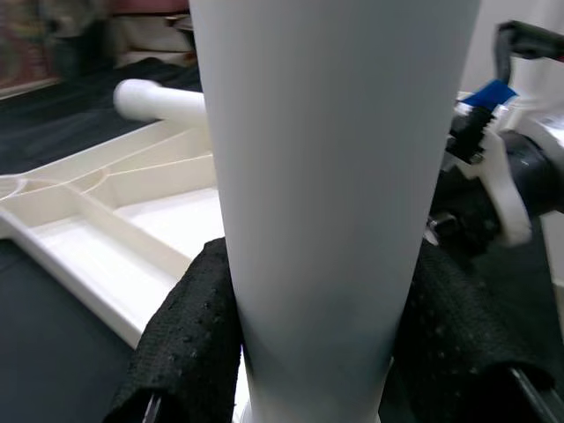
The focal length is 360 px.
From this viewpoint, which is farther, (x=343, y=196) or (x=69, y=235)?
(x=69, y=235)

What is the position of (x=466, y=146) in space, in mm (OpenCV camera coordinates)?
(82, -30, 156)

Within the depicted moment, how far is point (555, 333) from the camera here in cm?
22.6

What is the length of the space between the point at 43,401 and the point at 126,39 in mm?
914

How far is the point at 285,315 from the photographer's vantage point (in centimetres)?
6.3

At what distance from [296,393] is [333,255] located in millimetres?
37

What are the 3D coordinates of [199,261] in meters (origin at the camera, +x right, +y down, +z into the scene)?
(-0.017, 0.010, 0.074)

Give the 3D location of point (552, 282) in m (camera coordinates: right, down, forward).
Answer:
(0.201, 0.051, 0.263)

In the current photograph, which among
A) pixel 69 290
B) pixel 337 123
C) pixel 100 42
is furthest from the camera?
pixel 100 42

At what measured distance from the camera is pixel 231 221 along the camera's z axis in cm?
6.1

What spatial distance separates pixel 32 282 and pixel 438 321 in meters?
0.292

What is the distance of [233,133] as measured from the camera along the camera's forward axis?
0.178 feet

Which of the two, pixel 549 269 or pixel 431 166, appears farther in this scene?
pixel 549 269

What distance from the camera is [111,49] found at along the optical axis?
817mm

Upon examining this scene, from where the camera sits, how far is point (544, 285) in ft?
0.855

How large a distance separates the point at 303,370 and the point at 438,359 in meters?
0.026

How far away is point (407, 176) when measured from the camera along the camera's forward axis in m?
0.054

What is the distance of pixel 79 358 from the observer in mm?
211

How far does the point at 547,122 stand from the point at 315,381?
20.2 cm

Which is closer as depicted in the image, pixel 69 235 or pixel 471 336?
pixel 471 336

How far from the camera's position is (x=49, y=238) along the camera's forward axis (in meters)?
0.290

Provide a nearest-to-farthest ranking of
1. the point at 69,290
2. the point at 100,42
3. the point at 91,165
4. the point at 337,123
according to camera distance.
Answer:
the point at 337,123, the point at 69,290, the point at 91,165, the point at 100,42

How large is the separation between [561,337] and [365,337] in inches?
9.14
